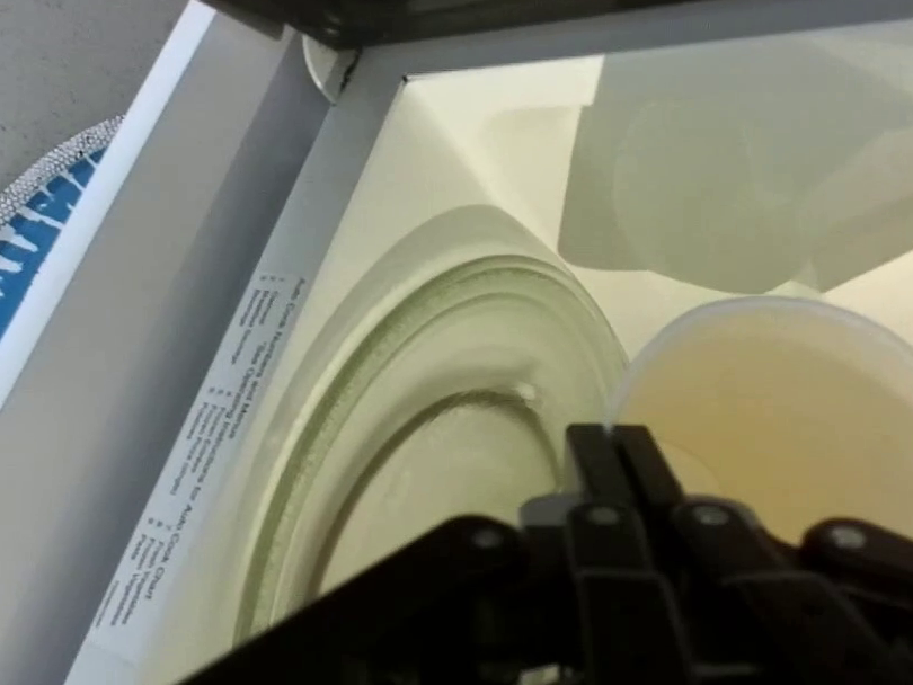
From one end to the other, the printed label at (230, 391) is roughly 12.2 cm.
